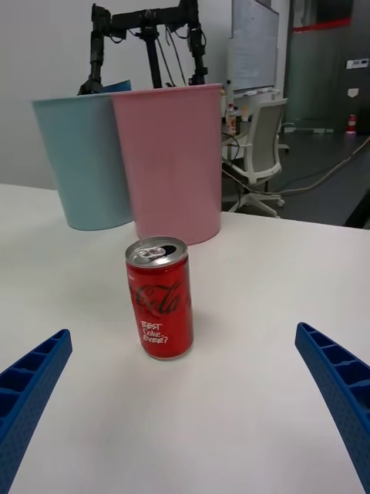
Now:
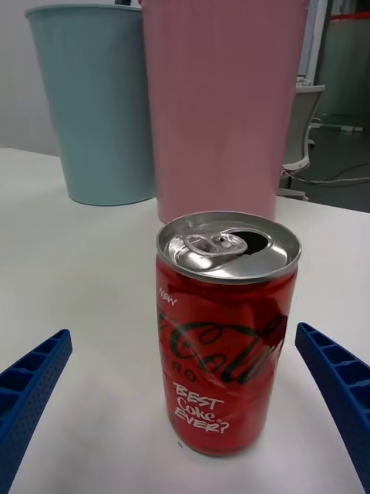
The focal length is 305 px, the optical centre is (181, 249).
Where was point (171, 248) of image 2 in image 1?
[132, 256]
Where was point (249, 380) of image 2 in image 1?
[171, 312]
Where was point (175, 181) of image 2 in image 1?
[145, 210]
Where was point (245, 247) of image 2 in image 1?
[164, 252]
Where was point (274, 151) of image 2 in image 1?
[210, 185]
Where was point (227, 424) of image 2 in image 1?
[166, 337]
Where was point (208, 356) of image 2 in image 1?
[151, 302]
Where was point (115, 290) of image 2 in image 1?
[108, 287]
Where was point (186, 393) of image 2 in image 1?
[146, 324]
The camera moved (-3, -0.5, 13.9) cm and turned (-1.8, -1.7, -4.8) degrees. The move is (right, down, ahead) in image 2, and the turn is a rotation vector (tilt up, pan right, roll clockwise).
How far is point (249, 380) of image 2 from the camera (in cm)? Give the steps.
Same point in image 1: (171, 312)
Lens distortion: small
With the camera's turn undone = (171, 312) rotated by (1.8, 1.7, 4.8) degrees = (175, 301)
Shift in y = 301 − 380 = -79 px
Pixels from centre = 301 − 249 = 52 px
Depth = (focal length × move down − pixels from centre × move ahead) ÷ shift = (305 × (-0.5) − 52 × 13.9) ÷ (-79) = (-152.5 − 722.8) ÷ (-79) = -875.3 ÷ (-79) = 11.1 cm
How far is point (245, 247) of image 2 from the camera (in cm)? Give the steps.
Same point in image 1: (164, 252)
Lens distortion: small
With the camera's turn undone = (164, 252) rotated by (1.8, 1.7, 4.8) degrees = (173, 241)
Shift in x = 173 − 245 = -72 px
Pixels from centre = 173 − 181 = -8 px
Depth = (focal length × move right − pixels from centre × move ahead) ÷ shift = (305 × (-3) − (-8) × 13.9) ÷ (-72) = (-915 − (-111.2)) ÷ (-72) = -803.8 ÷ (-72) = 11.2 cm
